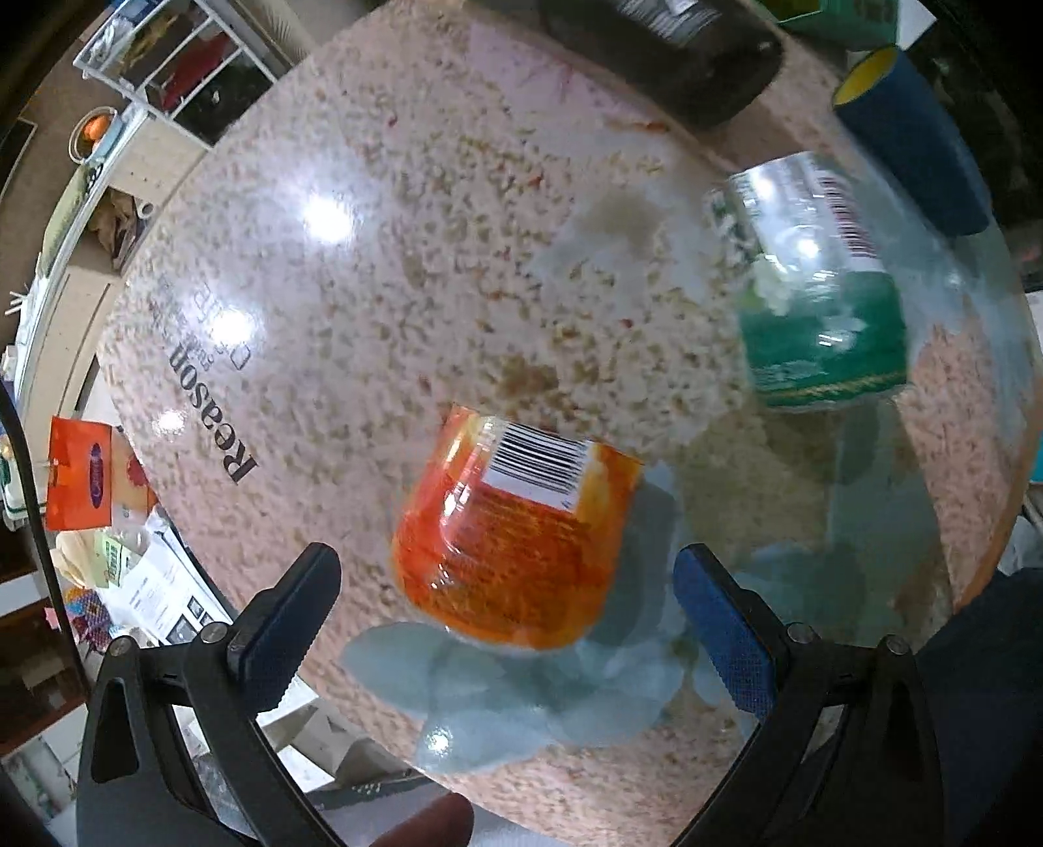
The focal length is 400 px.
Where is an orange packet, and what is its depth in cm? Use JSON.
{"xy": [508, 536], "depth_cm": 8.8}
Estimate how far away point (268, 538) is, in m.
0.16
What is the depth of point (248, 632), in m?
0.06
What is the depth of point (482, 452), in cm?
9.4
